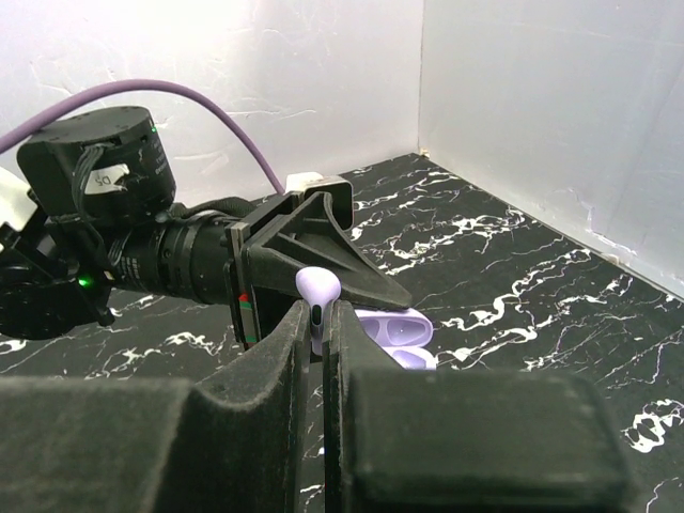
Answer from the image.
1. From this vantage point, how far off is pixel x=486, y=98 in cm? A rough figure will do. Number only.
65
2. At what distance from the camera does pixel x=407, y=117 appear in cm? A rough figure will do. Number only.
80
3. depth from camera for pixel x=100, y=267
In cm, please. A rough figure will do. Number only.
26
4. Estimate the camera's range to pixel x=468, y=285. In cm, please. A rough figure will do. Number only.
50
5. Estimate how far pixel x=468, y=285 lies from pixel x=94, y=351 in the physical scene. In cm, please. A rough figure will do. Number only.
42
